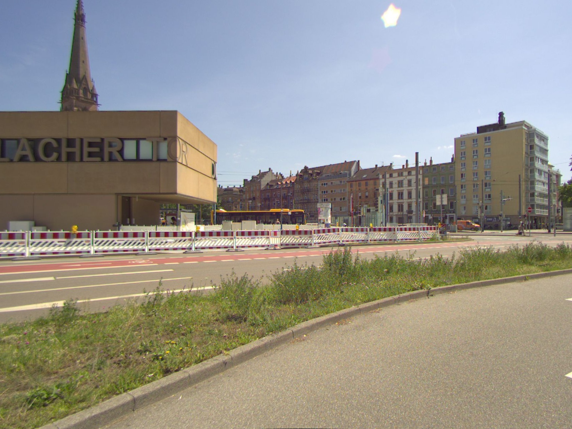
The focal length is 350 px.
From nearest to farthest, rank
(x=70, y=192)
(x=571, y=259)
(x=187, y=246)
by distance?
1. (x=571, y=259)
2. (x=187, y=246)
3. (x=70, y=192)

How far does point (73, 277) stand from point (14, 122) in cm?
1752

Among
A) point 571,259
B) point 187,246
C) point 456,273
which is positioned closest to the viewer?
point 456,273

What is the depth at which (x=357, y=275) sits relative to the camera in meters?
7.90

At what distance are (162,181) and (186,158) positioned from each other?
261 cm

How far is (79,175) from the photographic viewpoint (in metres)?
21.0

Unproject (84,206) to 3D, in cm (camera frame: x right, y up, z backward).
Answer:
(-1165, 45, -2104)

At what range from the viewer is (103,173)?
2099 centimetres

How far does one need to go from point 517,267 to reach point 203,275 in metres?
8.95

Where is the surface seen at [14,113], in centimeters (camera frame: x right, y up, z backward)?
(-1579, 563, -2138)

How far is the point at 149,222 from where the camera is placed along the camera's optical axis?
2565cm

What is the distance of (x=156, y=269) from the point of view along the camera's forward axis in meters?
10.6

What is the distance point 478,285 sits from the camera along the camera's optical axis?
25.1ft

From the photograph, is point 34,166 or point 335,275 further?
point 34,166

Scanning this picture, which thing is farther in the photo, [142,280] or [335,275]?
[142,280]

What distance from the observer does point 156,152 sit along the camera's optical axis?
2108 cm

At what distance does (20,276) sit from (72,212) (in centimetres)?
1322

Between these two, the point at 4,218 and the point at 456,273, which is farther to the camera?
the point at 4,218

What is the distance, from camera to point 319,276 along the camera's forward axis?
241 inches

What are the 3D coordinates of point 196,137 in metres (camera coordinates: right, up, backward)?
(-6.23, 5.14, -24.97)

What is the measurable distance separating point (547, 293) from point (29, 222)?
2441 cm

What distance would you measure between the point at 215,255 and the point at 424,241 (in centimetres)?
1503

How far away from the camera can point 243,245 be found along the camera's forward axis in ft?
63.6
